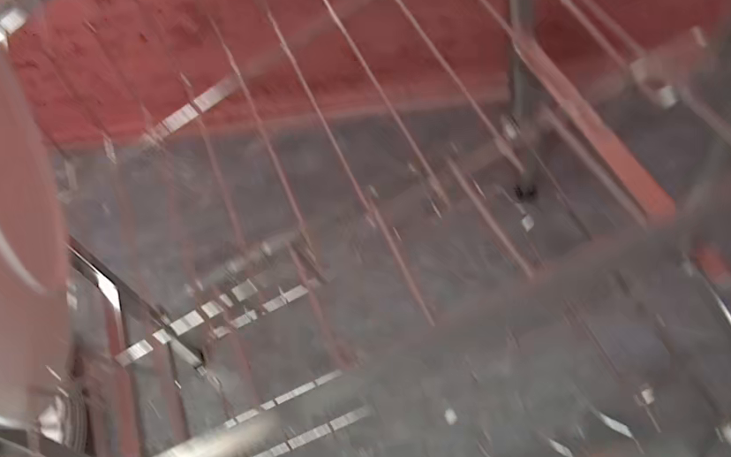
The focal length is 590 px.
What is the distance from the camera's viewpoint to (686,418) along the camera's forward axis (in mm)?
432

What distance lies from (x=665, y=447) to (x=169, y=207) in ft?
1.614

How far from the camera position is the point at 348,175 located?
1.974 ft

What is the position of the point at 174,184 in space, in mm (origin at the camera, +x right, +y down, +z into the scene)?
(-220, -48, 667)

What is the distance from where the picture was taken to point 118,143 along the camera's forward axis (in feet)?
2.410

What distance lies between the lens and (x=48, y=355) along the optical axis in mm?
194

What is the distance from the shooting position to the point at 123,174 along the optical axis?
27.59 inches

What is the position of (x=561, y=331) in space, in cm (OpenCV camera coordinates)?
(13.6, 7.4, 47.9)

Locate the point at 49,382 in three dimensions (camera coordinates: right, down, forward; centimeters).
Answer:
(-11.2, 5.0, 19.0)

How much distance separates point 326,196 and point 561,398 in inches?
10.59

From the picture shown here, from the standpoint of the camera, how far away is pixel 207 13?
23.52 inches

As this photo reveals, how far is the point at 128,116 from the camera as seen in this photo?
727 millimetres

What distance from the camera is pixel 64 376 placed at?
203mm

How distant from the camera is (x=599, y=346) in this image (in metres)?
0.465
